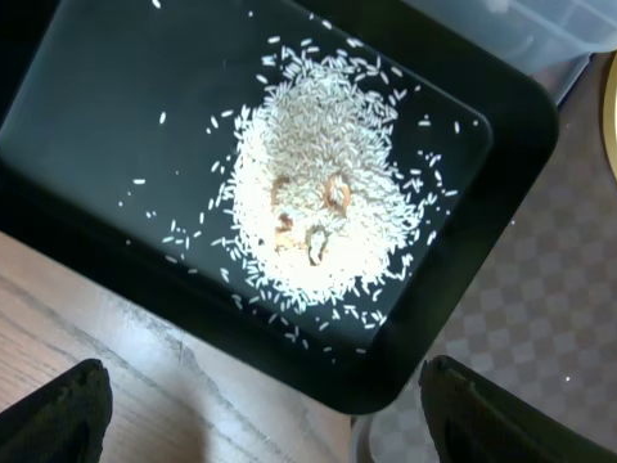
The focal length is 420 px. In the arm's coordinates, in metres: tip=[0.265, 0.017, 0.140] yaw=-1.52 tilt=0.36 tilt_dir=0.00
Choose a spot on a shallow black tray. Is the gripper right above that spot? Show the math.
Shallow black tray: pixel (55, 211)
Going straight down, the gripper lands at: (256, 264)
Gap right in the image ≈ -0.117 m
Gap up in the image ≈ 0.031 m
Image right, in the arm's axes = (cos(yaw), sin(yaw)) = (cos(-1.52), sin(-1.52)) = (0.051, -0.999)
Image up, in the arm's axes = (-sin(yaw), cos(yaw)) = (0.999, 0.051)
Move = gap right × image right + gap up × image up = -0.117 × (0.051, -0.999) + 0.031 × (0.999, 0.051) = (0.025, 0.118) m
New position = tip + move = (0.265, 0.017) + (0.025, 0.118) = (0.290, 0.135) m
Length of the move = √(0.025² + 0.118²) = 0.121 m
Lined up (within 0.02 m)? 0.121 ≥ 0.02, so no
